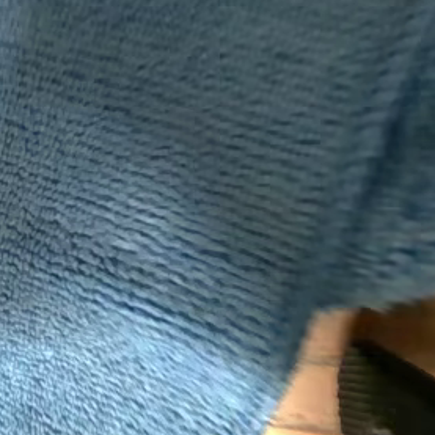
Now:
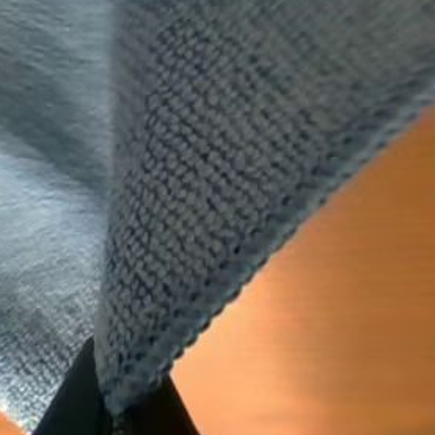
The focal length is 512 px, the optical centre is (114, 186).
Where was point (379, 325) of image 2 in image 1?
out of view
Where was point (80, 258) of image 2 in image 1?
out of view
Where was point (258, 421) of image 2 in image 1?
out of view
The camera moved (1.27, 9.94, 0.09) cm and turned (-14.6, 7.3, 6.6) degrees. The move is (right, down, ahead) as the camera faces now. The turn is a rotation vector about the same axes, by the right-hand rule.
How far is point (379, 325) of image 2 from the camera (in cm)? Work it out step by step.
In image 1: out of view, so can't triangulate
Depth ≈ 19.4 cm
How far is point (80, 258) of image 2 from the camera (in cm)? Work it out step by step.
In image 1: out of view, so can't triangulate
Depth ≈ 18.9 cm
